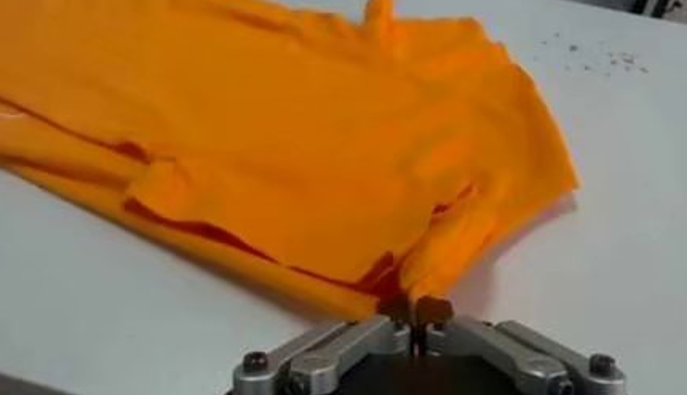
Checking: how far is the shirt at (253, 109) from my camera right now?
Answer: 14.5 inches
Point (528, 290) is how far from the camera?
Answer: 10.4 inches
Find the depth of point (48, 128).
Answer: 13.2 inches
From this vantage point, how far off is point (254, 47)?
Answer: 17.3 inches
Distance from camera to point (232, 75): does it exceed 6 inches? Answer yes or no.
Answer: yes
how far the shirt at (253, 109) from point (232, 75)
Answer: 1.9 inches
